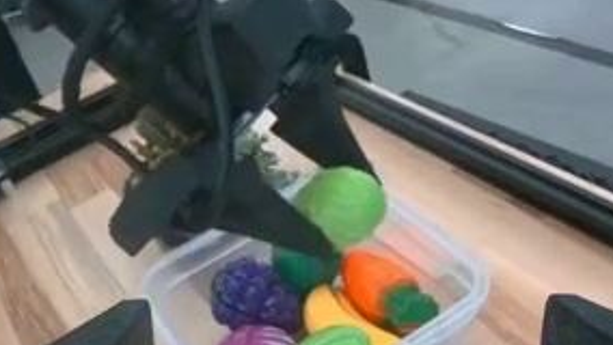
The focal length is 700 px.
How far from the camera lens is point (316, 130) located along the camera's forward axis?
40.0 cm

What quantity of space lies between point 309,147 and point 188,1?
110 millimetres

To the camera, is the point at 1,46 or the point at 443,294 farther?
the point at 1,46

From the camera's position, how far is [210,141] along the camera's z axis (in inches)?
13.43

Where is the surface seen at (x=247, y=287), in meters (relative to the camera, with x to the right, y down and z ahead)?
(-0.038, 0.073, 0.439)

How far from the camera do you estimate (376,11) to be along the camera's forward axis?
3.075 meters

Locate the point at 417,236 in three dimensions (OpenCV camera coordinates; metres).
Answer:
(0.069, 0.040, 0.438)

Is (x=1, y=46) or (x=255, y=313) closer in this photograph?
(x=255, y=313)

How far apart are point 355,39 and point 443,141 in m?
0.206

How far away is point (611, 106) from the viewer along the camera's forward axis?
2.108m

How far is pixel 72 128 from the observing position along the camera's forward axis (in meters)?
0.765

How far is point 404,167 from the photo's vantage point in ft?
1.939

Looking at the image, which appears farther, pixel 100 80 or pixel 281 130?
pixel 100 80

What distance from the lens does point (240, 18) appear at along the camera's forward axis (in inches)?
12.50

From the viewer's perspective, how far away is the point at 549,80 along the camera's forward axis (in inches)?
90.71

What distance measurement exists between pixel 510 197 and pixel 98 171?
1.342 ft

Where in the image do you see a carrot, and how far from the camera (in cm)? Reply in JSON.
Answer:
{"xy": [378, 283], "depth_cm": 43.3}

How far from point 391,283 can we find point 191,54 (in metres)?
0.188

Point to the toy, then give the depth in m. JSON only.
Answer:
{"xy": [344, 208], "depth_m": 0.365}
